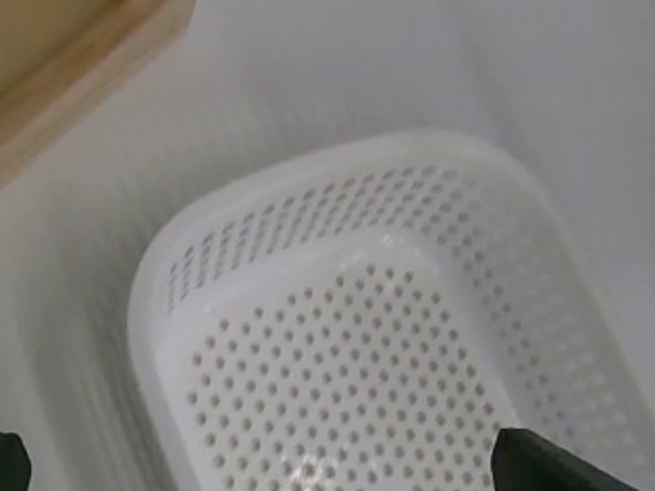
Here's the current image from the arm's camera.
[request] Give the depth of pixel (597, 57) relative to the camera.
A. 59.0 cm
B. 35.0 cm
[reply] A
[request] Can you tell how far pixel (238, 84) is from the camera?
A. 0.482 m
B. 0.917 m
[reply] A
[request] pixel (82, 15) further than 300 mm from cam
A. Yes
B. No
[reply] A
